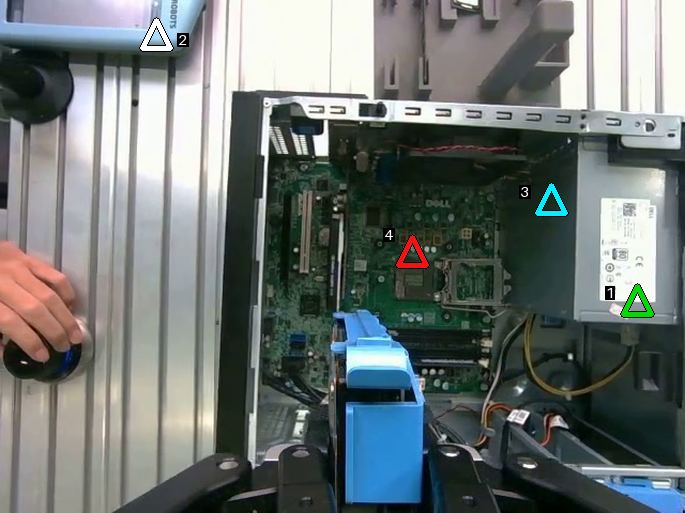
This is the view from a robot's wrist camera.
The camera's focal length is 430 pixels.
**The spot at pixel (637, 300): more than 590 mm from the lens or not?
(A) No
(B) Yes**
A

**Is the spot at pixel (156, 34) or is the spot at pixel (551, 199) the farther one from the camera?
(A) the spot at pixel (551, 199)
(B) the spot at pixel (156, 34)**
B

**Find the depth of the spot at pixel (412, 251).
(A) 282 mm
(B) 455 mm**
B

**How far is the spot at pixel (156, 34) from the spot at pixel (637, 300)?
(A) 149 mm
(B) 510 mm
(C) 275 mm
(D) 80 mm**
B

